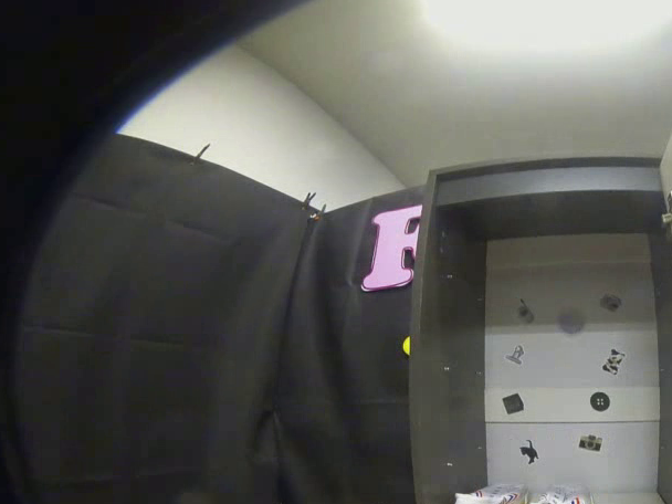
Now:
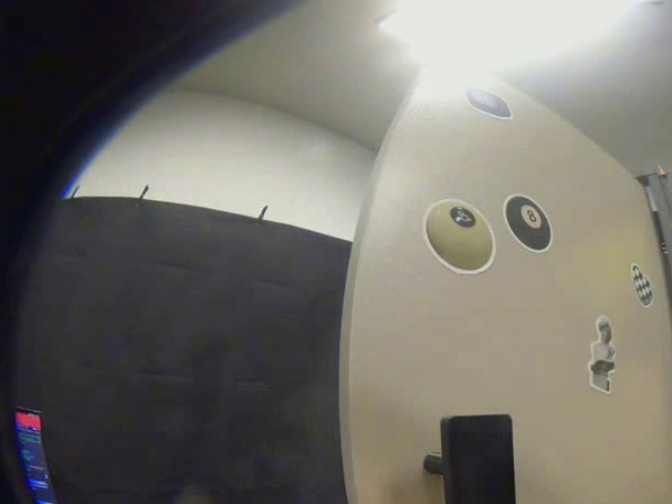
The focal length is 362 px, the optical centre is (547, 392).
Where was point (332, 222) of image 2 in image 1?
[267, 169]
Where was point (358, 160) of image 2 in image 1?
[300, 113]
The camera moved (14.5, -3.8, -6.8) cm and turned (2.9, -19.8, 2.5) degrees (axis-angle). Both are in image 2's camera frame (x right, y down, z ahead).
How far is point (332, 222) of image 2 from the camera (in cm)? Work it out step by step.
In image 1: (267, 169)
Lens distortion: too large to triangulate
Depth by eye ≈ 155.1 cm
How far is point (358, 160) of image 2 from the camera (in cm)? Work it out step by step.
In image 1: (300, 113)
Lens distortion: too large to triangulate
Depth by eye ≈ 167.8 cm
